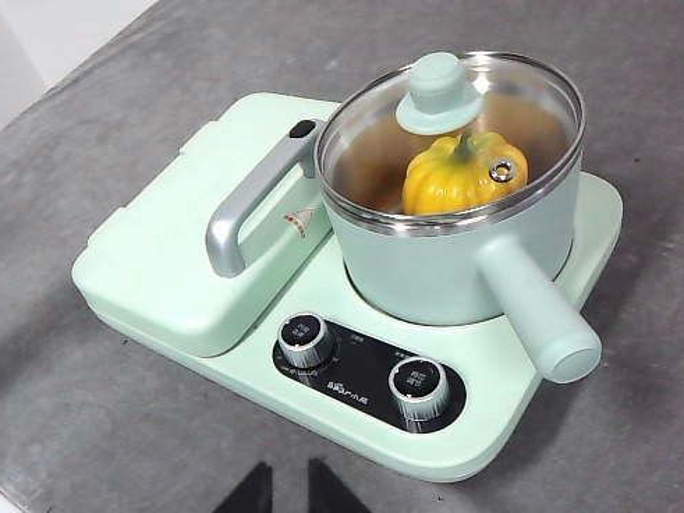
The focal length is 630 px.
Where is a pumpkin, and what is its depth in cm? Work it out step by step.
Location: (465, 170)
Edge pixels: (404, 186), (522, 154)
Span in the image = √((522 - 404)² + (186 - 154)²) = 122 px
Actual span ≈ 7.6 cm
Depth = focal length · actual span / span in the image = 630 · 7.6 / 122 = 39.2 cm
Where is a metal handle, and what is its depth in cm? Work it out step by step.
Location: (293, 149)
Edge pixels: (211, 264), (319, 120)
Span in the image = √((319 - 211)² + (264 - 120)²) = 180 px
Actual span ≈ 13.3 cm
Depth = focal length · actual span / span in the image = 630 · 13.3 / 180 = 46.5 cm
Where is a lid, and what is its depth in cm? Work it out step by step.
Location: (516, 96)
Edge pixels: (318, 143), (580, 143)
Span in the image = 580 - 318 = 262 px
Actual span ≈ 15.3 cm
Depth = focal length · actual span / span in the image = 630 · 15.3 / 262 = 36.8 cm
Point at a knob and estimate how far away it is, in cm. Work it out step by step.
Location: (420, 386)
Edge pixels: (419, 357), (419, 420)
Span in the image = 420 - 357 = 63 px
Actual span ≈ 3.7 cm
Depth = focal length · actual span / span in the image = 630 · 3.7 / 63 = 37.0 cm
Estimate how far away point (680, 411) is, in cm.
38.0
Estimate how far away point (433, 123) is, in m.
0.350
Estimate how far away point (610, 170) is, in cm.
51.5
